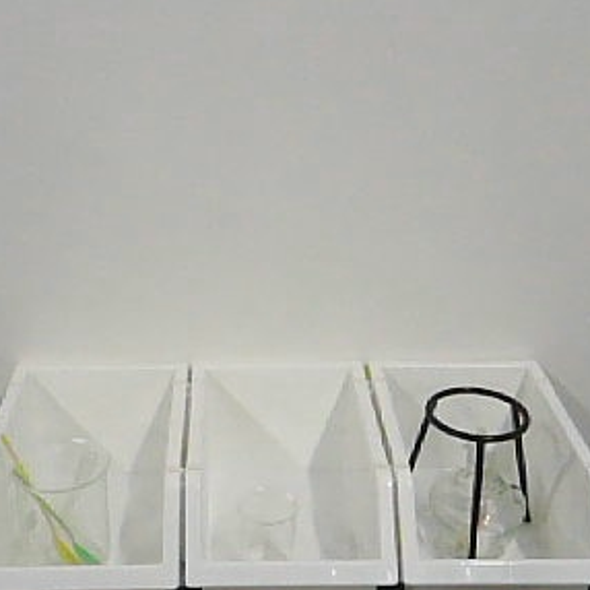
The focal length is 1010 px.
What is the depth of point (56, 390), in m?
0.906
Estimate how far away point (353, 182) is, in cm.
84.8
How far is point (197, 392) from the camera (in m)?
0.881
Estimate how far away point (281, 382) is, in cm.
90.9
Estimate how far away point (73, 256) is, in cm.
86.8
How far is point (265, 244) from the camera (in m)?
0.872
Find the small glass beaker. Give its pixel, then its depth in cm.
(267, 516), 88.0 cm
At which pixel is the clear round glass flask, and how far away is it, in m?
(500, 504), 0.852 m
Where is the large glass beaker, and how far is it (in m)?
(54, 485), 0.927 m
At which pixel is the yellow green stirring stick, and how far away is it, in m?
(71, 551), 0.830 m
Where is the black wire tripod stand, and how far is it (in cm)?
(430, 419), 92.0 cm
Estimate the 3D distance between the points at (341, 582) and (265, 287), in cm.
27.5
